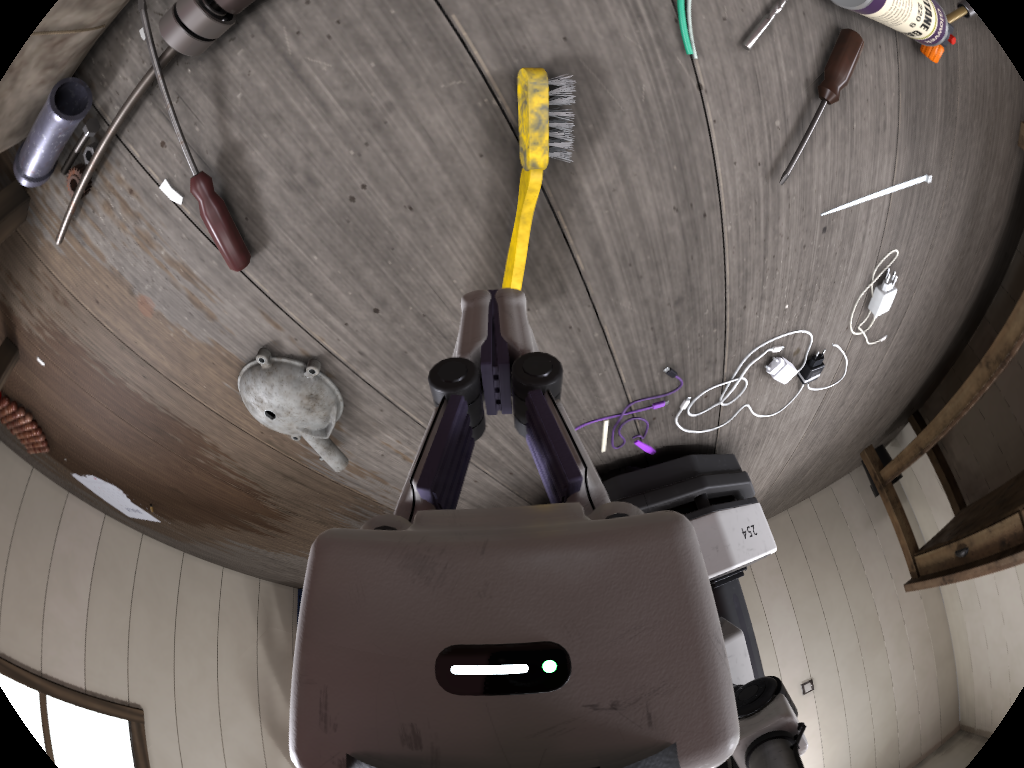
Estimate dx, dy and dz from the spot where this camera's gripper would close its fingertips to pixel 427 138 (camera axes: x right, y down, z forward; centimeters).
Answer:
(-5.2, -14.9, 6.6)

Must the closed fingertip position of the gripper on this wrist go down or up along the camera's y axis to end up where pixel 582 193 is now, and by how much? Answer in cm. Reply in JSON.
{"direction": "up", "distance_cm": 13.0}

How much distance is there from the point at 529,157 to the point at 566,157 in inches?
1.09

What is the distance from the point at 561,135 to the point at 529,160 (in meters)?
0.03

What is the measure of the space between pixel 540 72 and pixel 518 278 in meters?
0.15

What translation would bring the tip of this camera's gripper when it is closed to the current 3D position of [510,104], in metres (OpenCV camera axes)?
(0.005, -0.169, 0.055)

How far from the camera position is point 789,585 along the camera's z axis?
5.049 ft

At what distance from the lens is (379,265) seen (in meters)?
0.27

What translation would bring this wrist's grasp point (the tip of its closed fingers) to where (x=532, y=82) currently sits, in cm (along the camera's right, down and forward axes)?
(1.8, -16.0, 2.5)

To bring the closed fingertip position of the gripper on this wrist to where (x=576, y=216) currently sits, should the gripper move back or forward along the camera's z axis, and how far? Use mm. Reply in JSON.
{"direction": "forward", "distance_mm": 129}

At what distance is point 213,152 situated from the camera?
16.0 centimetres

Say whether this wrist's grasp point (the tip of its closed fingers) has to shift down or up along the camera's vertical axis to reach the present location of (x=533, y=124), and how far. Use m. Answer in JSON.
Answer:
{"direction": "up", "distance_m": 0.142}

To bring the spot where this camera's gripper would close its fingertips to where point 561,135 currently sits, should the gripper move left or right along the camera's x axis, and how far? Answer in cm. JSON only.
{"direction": "right", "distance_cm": 3.9}

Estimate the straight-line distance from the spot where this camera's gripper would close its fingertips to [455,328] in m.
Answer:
0.21

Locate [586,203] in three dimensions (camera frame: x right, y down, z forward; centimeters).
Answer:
(5.9, -14.3, 25.6)

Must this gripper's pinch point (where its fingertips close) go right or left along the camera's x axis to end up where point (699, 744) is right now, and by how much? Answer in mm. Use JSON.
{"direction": "right", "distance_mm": 33}

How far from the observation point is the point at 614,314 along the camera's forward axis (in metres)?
0.35

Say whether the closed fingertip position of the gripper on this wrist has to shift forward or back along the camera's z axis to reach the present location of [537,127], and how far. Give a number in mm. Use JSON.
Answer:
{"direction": "forward", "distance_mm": 49}

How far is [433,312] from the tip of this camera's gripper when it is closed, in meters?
0.20

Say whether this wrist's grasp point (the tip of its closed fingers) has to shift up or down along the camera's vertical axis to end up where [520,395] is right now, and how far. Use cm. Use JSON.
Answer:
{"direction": "down", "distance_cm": 2.2}
